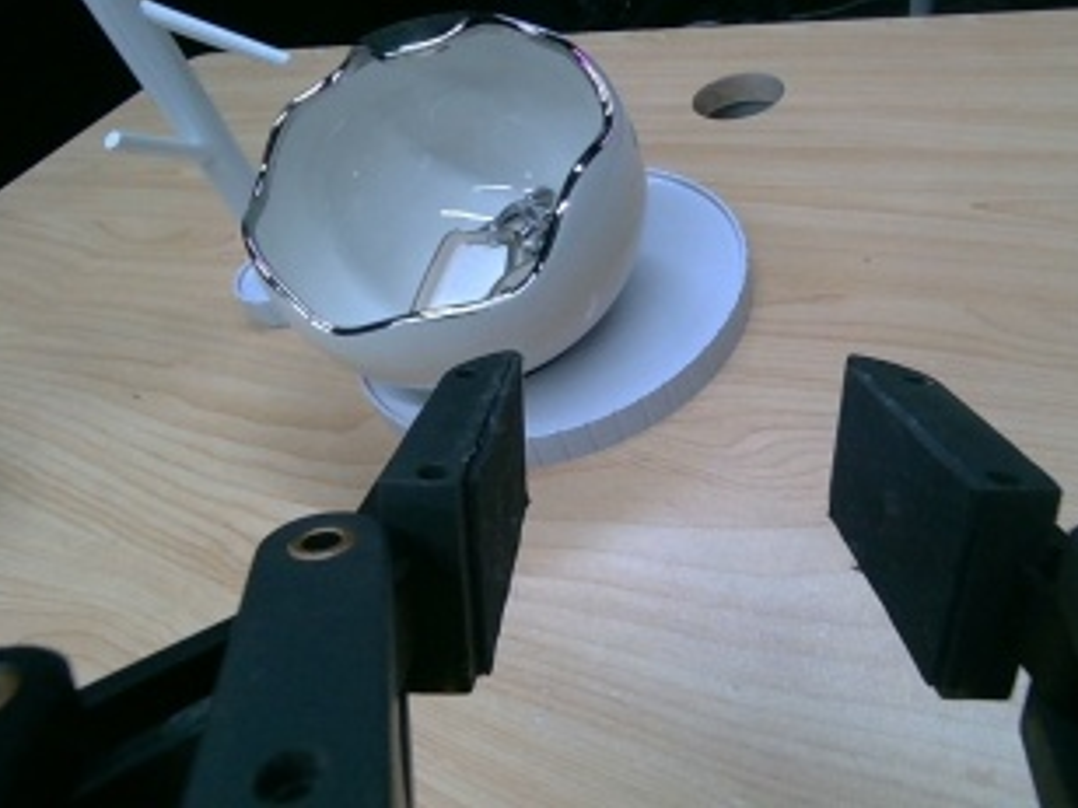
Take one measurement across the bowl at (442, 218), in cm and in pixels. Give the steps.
Actual span ≈ 13.4 cm
Opposite edges: (242, 232), (643, 166)
Span in the image = sqrt((643 - 242)^2 + (232 - 166)^2) = 406 px
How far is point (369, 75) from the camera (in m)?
0.28
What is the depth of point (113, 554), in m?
0.29
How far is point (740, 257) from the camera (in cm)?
29.9
